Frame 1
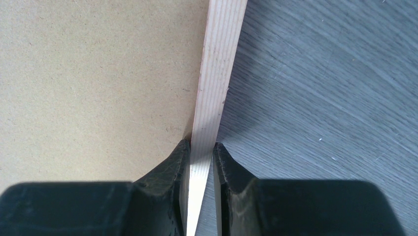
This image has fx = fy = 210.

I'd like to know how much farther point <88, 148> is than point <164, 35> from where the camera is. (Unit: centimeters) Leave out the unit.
6.2
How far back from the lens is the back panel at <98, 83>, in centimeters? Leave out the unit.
13.4
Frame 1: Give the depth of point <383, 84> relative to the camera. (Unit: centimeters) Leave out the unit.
11.3
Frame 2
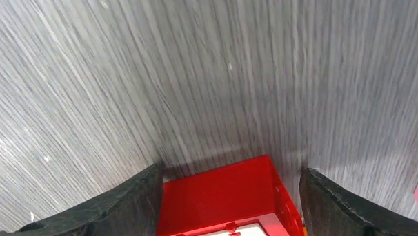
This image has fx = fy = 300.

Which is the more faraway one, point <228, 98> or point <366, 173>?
point <366, 173>
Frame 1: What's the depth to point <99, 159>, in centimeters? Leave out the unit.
17.8
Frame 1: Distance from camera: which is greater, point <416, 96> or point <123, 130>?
point <123, 130>
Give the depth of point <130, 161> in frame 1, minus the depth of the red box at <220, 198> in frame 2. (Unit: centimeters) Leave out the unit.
4.6
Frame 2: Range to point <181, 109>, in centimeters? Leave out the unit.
12.3
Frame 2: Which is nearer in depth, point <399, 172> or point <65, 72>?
point <65, 72>
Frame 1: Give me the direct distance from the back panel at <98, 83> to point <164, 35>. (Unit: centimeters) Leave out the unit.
5.7
